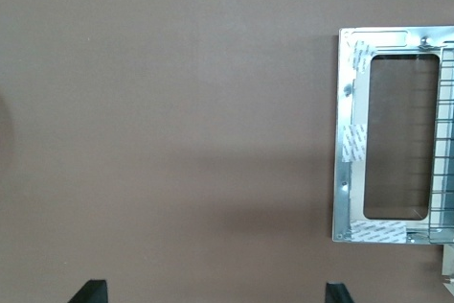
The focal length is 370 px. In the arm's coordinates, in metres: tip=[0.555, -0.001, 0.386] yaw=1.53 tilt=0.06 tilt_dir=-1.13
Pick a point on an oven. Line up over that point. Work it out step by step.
Oven: pixel (443, 106)
Going straight down, the gripper lands at: (256, 149)
Offset right in the picture ≈ 0.247 m
Offset up in the picture ≈ 0.060 m
Picture right, in the arm's axes = (cos(yaw), sin(yaw)) = (cos(1.53), sin(1.53)) = (0.041, 0.999)
Picture up, in the arm's axes = (-sin(yaw), cos(yaw)) = (-0.999, 0.041)
Move = offset right × picture right + offset up × picture up = 0.247 × (0.041, 0.999) + 0.060 × (-0.999, 0.041) = (-0.050, 0.249) m
New position = tip + move = (0.555, -0.001) + (-0.050, 0.249) = (0.505, 0.248) m
Length of the move = √((-0.050)² + 0.249²) = 0.254 m
Lined up to begin with (within 0.02 m)? 0.254 ≥ 0.02, so no
